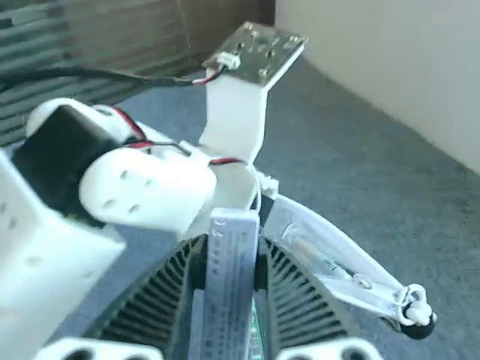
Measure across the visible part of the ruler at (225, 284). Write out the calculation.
Physical size ≈ 1.6 cm
Opposite edges: (204, 283), (252, 286)
Size in the image = √((252 - 204)² + (286 - 283)²) = 48 px
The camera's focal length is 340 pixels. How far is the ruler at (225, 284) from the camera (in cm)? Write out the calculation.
Depth = focal length × physical size / size in the image = 340 × 1.6 / 48 = 11.3 cm
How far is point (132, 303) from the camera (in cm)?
8.9
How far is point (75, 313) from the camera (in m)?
0.375
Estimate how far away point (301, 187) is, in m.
0.476
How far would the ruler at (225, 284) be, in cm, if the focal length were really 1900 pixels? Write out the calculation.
Depth = focal length × physical size / size in the image = 1900 × 1.6 / 48 = 63.3 cm
